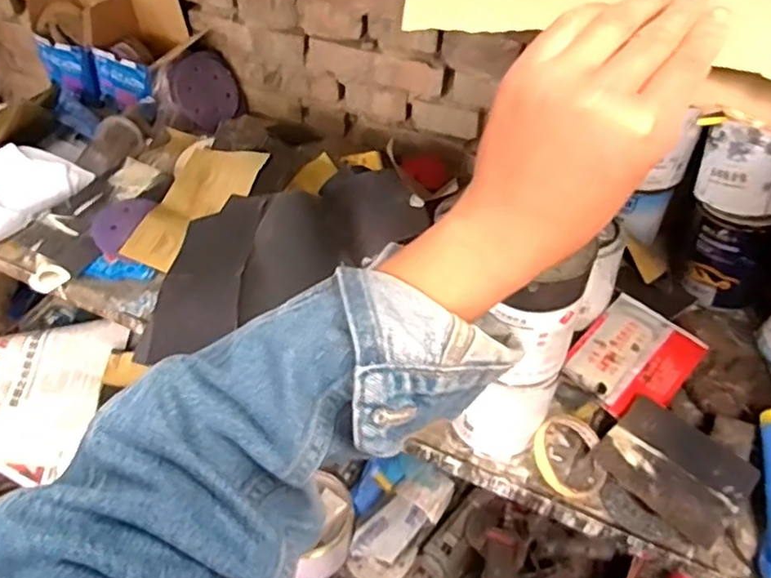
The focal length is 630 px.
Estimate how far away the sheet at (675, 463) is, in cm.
67.3
